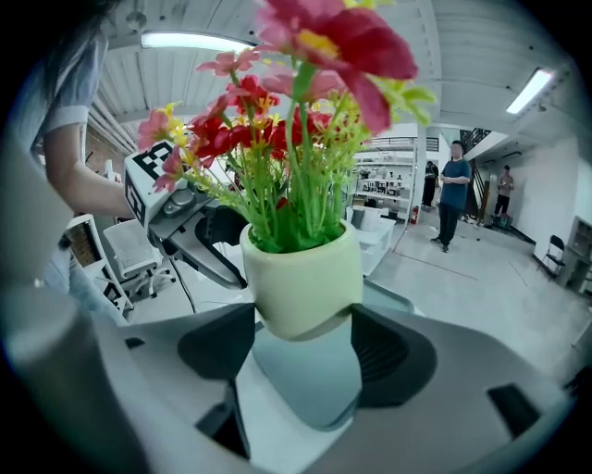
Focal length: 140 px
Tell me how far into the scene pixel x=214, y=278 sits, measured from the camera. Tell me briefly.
It's about 12.5 cm away.
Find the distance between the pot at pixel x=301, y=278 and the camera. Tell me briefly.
It's roughly 6.8 cm from the lens.
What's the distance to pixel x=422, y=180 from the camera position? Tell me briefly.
Somewhere near 249.7 cm.
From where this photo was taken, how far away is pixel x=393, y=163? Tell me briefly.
Roughly 269.1 cm from the viewpoint.
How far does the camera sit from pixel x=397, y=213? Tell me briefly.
279.8 cm or so.
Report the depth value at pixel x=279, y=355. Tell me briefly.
Roughly 21.7 cm from the viewpoint.
